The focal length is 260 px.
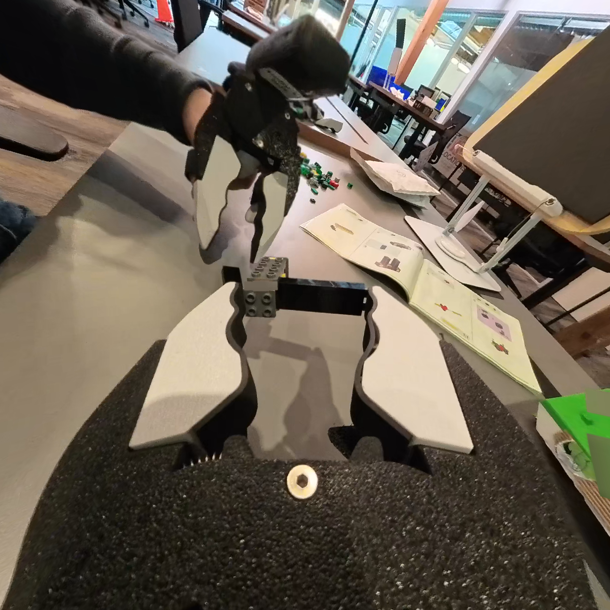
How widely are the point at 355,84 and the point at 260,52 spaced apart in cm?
494.1

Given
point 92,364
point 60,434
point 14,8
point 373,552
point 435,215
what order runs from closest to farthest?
1. point 373,552
2. point 60,434
3. point 92,364
4. point 14,8
5. point 435,215

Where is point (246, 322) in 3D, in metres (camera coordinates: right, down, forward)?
(-0.051, 0.015, 0.223)

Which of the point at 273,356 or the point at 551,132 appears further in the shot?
the point at 551,132

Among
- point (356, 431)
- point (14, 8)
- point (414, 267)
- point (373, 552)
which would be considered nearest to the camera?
point (373, 552)

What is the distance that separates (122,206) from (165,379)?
0.850 ft

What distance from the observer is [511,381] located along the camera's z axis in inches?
13.06

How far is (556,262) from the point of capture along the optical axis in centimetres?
195.5

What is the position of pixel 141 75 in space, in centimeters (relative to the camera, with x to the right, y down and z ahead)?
(-15.6, -21.9, 24.5)

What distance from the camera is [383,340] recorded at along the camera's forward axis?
0.090 meters

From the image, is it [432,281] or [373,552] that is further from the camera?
[432,281]

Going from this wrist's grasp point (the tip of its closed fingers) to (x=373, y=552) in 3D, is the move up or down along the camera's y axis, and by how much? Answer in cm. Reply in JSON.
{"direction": "down", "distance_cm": 4.9}

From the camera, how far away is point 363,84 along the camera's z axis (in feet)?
11.880

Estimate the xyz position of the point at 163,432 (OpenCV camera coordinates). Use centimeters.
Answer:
(-3.4, 3.1, 6.1)

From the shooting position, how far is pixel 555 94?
0.445 m

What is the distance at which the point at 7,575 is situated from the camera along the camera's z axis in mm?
99

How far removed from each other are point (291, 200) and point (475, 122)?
615.5 centimetres

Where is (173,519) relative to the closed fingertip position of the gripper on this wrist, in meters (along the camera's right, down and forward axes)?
(-0.023, 0.047, -0.099)

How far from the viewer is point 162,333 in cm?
18.7

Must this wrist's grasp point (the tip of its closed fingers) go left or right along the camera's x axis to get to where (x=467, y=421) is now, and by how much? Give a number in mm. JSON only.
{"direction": "right", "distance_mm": 41}

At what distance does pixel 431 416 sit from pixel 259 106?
266 mm

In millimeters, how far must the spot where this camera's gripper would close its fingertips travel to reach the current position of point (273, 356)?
90

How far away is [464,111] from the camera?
4.768 m

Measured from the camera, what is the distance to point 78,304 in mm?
176

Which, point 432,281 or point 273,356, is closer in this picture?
point 273,356

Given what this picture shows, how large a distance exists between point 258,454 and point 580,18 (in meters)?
6.032

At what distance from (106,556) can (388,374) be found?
0.229 feet
